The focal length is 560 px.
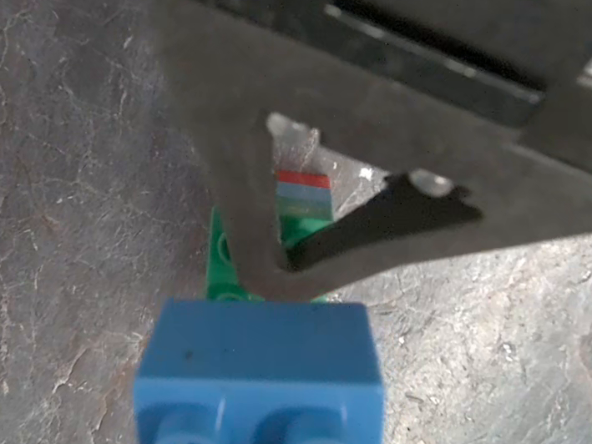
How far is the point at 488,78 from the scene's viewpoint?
0.067m

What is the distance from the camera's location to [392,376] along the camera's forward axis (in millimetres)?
212

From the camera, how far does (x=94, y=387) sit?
0.217 m

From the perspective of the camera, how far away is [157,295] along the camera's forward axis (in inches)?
8.14

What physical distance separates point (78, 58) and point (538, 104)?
16.3 centimetres

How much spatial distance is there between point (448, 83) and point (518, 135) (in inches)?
0.47

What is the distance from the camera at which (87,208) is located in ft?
0.654

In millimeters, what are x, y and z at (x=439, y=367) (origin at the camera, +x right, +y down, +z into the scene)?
(51, 49, 211)

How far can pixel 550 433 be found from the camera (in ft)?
0.709

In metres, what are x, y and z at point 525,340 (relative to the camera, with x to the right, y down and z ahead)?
(0.081, 0.039, 0.208)

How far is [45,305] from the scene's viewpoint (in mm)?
209

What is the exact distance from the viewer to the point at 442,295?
0.204 metres

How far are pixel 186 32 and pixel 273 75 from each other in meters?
0.012

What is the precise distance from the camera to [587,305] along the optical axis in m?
0.204

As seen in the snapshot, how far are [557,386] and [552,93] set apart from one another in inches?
6.81

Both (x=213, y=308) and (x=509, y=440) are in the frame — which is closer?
(x=213, y=308)

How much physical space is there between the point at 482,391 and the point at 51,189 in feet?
0.564

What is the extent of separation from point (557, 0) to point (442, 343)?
165 millimetres

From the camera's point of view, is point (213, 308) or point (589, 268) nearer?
point (213, 308)

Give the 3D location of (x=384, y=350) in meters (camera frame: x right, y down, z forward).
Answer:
(0.032, 0.043, 0.210)

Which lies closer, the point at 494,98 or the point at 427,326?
the point at 494,98
